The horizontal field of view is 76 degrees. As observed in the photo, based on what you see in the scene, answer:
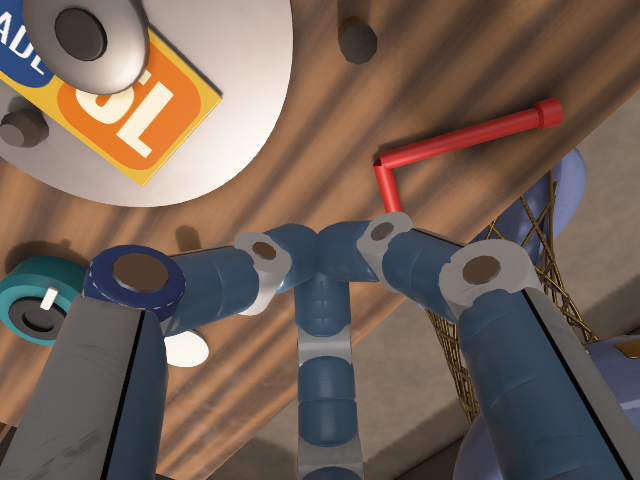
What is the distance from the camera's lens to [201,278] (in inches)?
3.43

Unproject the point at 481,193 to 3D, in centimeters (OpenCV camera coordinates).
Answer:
(13.6, -3.9, 34.4)

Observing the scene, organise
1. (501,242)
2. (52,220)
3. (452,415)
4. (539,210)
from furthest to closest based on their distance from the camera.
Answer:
(452,415) > (539,210) > (52,220) > (501,242)

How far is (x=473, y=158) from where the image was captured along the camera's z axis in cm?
32.7

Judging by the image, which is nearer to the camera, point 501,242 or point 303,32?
point 501,242

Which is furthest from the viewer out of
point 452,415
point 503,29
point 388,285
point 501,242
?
point 452,415

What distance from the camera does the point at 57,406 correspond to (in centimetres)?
5.5

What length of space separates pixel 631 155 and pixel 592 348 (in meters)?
1.032

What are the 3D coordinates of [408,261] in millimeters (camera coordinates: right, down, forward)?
(21, 5, 95)

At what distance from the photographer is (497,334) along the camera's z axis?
0.219 feet

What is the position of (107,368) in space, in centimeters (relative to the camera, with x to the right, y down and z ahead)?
(-3.2, 1.9, 6.1)

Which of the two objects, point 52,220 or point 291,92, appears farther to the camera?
point 52,220

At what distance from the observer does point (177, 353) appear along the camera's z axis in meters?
0.442

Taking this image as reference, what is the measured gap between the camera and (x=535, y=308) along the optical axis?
0.068 m

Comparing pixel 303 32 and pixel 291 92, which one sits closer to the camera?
pixel 303 32

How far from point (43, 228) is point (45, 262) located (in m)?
0.032

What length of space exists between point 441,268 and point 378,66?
0.791ft

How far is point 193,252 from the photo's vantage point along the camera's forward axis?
9.3 centimetres

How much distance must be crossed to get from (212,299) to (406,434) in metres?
2.056

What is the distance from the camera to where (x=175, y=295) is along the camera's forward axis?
7.9 cm

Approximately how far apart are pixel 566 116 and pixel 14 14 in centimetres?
38.5

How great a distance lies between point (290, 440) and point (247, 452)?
23.6 centimetres

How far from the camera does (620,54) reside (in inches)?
11.22
